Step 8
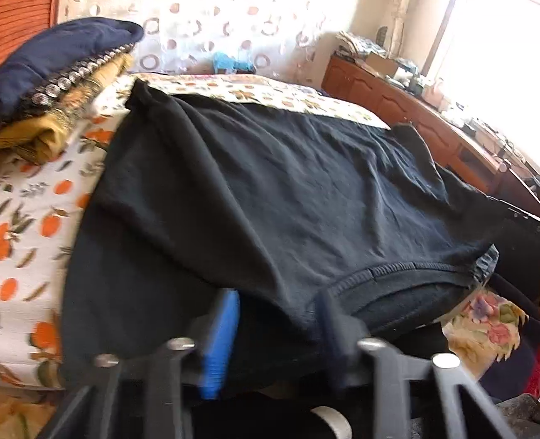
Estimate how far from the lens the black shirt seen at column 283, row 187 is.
around 0.235 metres
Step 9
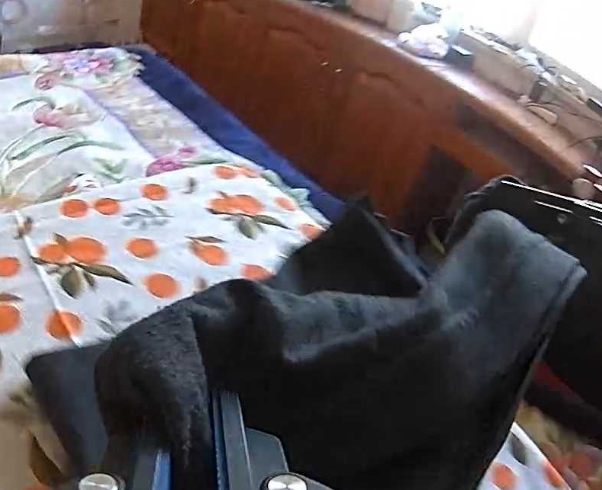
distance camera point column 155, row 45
around 1.876 metres
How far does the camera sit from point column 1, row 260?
around 0.249 metres
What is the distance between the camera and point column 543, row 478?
around 0.265 metres
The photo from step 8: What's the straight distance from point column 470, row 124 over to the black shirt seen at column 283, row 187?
around 1.736 metres
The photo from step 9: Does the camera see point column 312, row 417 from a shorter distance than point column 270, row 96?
yes
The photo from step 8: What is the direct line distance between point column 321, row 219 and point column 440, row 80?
around 1.829 metres
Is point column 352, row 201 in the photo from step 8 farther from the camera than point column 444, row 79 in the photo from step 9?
no
